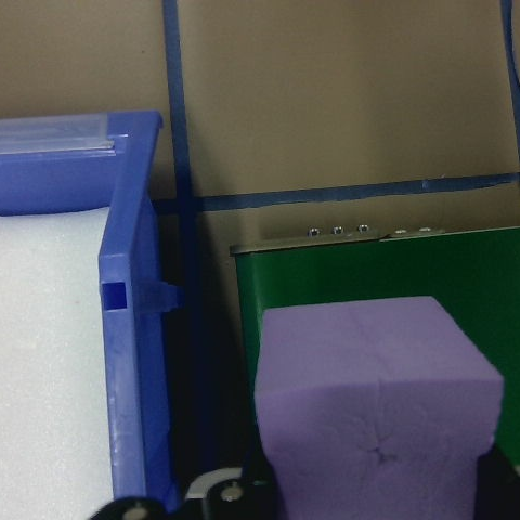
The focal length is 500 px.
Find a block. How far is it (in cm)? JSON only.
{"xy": [378, 400], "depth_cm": 12.5}
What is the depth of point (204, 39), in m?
0.342
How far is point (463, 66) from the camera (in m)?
0.363
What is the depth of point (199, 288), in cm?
32.8
